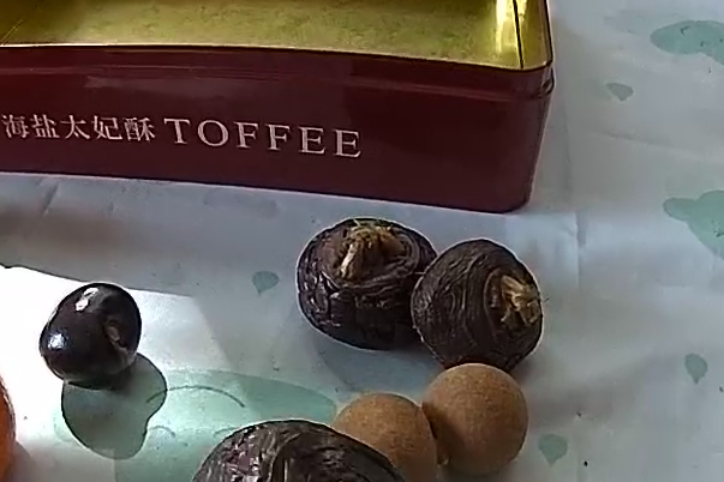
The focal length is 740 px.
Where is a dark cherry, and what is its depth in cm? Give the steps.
Pixel: (89, 332)
Endpoints: (65, 381), (123, 289)
Size in the image = √((123 - 65)² + (381 - 289)²) = 109 px
Actual size ≈ 2.7 cm
Depth = focal length × actual size / size in the image = 740 × 2.7 / 109 = 18.3 cm
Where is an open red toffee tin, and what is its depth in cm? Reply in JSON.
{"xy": [215, 122], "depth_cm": 21.4}
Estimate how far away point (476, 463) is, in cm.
15.9
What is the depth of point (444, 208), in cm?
22.5
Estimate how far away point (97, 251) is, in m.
0.219
